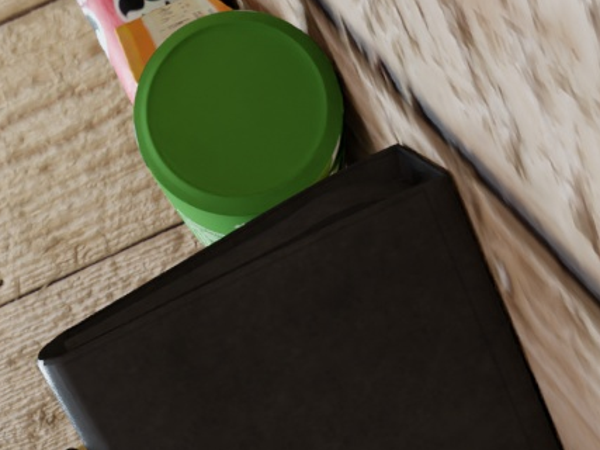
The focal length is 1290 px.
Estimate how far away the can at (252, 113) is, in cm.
56.8
